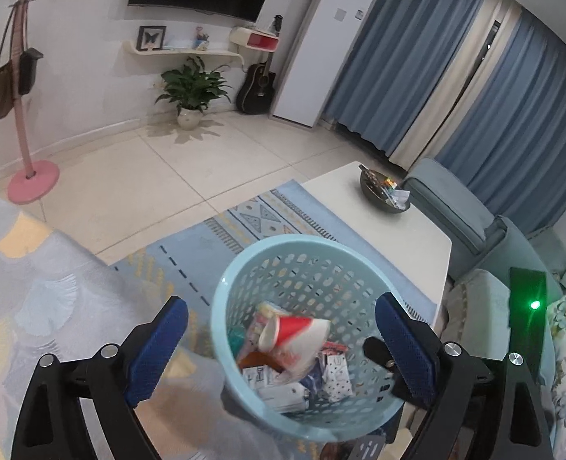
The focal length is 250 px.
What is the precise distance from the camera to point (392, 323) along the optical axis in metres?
0.09

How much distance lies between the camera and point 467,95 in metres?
1.59

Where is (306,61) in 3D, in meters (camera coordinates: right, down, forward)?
(0.207, -1.500, 1.901)

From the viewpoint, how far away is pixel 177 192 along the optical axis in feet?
3.99

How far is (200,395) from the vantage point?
111 millimetres

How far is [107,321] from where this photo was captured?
0.372 ft

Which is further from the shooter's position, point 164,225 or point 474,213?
point 474,213

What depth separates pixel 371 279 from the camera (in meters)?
0.35

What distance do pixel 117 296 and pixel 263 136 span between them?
2.00 metres

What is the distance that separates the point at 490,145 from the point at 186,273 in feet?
8.23

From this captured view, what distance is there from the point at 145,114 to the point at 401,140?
2.25m

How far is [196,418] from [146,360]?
0.211ft

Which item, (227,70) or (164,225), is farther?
(227,70)

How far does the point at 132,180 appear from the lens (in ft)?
3.78

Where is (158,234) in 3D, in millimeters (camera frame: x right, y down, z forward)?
(-541, 21, 1007)

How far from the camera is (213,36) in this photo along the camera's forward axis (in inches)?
55.17

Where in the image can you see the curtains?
(529, 93)

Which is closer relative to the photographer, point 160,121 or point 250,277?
point 250,277
